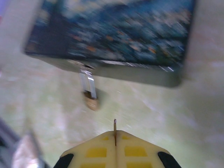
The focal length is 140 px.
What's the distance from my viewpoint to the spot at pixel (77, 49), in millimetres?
164
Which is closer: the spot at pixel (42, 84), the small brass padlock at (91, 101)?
small brass padlock at (91, 101)
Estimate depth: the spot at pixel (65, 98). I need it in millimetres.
270
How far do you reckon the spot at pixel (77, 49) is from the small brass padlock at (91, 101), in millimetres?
87
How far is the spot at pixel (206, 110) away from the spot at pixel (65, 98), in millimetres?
232
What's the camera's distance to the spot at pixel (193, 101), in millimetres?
171
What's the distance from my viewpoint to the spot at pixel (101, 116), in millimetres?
224
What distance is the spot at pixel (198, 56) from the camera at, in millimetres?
180
